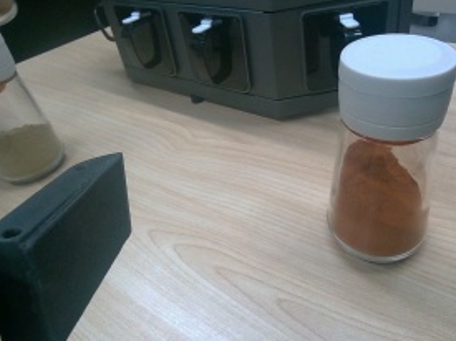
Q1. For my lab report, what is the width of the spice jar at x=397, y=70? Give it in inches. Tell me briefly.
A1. Close to 1.9 in.

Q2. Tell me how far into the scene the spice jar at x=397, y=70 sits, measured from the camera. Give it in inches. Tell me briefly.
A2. Somewhere near 6.4 in.

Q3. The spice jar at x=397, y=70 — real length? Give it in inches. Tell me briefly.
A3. I make the spice jar at x=397, y=70 about 5.2 in.

